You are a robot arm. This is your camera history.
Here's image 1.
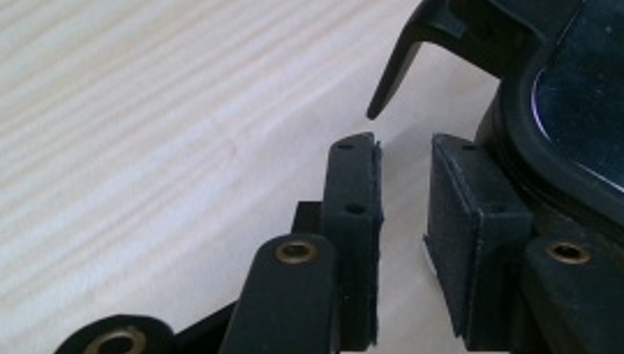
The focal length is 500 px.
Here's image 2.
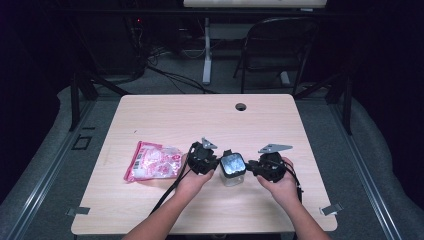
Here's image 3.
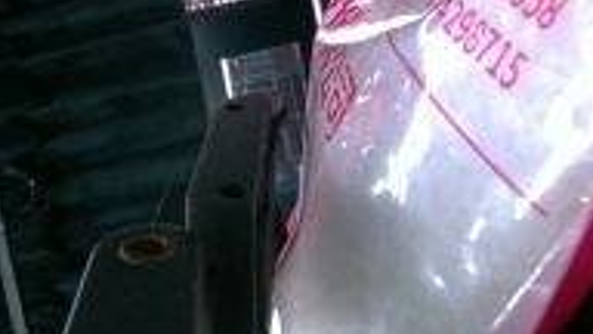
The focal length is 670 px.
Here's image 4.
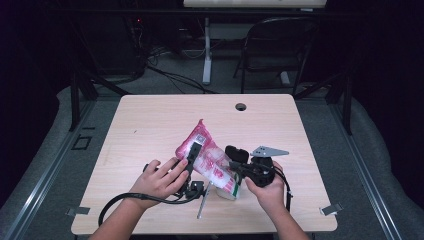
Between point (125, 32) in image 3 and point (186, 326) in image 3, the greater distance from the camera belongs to point (125, 32) in image 3.
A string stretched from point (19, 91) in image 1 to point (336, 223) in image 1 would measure 157 mm.
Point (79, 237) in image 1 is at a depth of 166 mm.
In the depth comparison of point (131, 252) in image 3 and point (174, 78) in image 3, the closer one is point (131, 252) in image 3.
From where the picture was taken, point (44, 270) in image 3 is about 3558 mm away.
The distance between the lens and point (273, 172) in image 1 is 174 mm.
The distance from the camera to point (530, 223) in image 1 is 75 mm.
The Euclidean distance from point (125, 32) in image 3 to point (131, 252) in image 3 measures 3356 mm.
